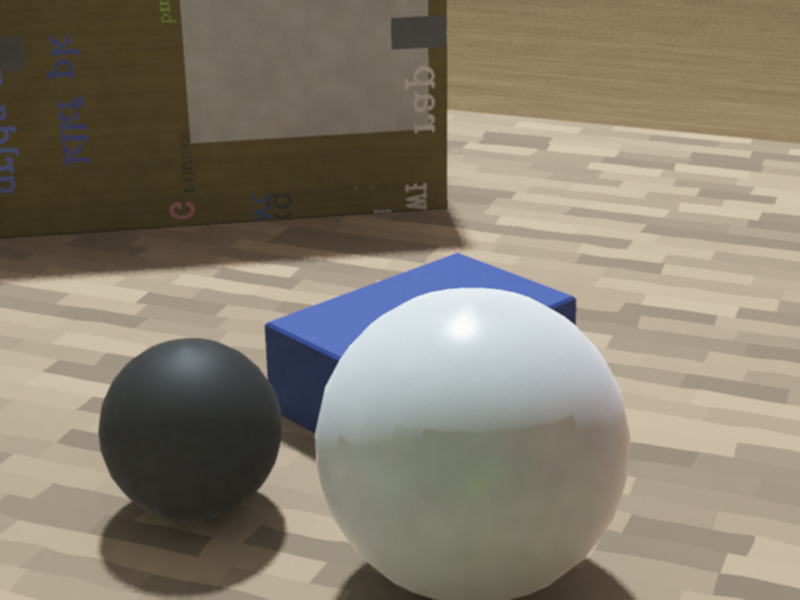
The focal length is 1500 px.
more distant of the point at 361,511 / the point at 461,54 ... the point at 461,54
further back: the ball located at 190,429 or the point at 225,222 ... the point at 225,222
more distant of the point at 474,43 / the point at 22,234 ... the point at 474,43
depth of the point at 609,33 ... 394.7 cm
the point at 387,115 / the ball located at 190,429 distance ... 22.4 cm
